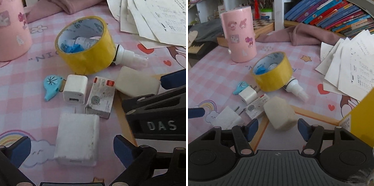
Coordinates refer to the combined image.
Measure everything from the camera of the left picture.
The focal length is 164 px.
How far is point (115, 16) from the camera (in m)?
0.36
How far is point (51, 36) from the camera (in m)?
0.32
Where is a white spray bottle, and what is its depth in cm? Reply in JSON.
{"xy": [130, 56], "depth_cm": 23.5}
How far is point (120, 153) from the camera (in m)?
0.12
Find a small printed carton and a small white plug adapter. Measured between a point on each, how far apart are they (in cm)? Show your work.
Small printed carton: pixel (101, 96), depth ≈ 20.4 cm
Small white plug adapter: pixel (75, 89), depth ≈ 20.1 cm
Difference in the image plane ≈ 3.4 cm
Depth difference = 20.4 − 20.1 = 0.3 cm
Total distance = √(difference in the image plane² + depth difference²) = √(3.4² + 0.3²) = 3.4 cm
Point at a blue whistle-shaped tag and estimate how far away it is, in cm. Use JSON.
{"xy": [51, 84], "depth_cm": 22.5}
